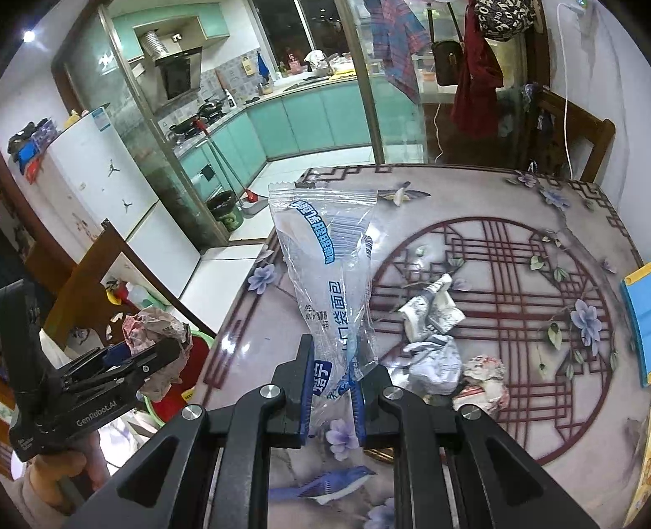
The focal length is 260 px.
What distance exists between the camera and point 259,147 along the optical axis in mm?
2600

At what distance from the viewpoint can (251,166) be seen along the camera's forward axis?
250.8 cm

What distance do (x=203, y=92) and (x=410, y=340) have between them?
3.254 metres

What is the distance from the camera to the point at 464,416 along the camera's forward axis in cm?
5.9

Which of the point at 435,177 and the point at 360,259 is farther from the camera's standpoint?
the point at 435,177

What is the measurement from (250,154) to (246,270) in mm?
1499

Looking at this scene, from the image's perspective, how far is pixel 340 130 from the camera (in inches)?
92.62

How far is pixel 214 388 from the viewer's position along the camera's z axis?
1.094ft

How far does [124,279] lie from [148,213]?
53.2 centimetres

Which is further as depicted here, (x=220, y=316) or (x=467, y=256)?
(x=220, y=316)

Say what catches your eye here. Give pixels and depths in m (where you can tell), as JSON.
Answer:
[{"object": "clear plastic bag", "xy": [327, 270]}, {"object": "glossy flower-printed tablecloth", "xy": [514, 416], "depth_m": 0.201}, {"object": "blue wrapper", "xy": [327, 482], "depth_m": 0.215}, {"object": "white paper wad", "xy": [435, 362], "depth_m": 0.235}, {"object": "crushed paper cup", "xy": [431, 312], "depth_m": 0.297}]

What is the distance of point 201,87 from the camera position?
219.9 centimetres

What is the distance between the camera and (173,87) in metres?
1.716

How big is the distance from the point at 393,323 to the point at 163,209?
5.759 feet

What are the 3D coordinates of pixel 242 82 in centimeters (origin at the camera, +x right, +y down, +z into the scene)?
(-102.6, -225.6, 246.7)

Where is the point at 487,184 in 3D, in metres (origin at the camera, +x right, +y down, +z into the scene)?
(0.369, -0.189, 0.482)

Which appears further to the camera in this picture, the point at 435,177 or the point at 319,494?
the point at 435,177

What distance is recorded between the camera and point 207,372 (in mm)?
355
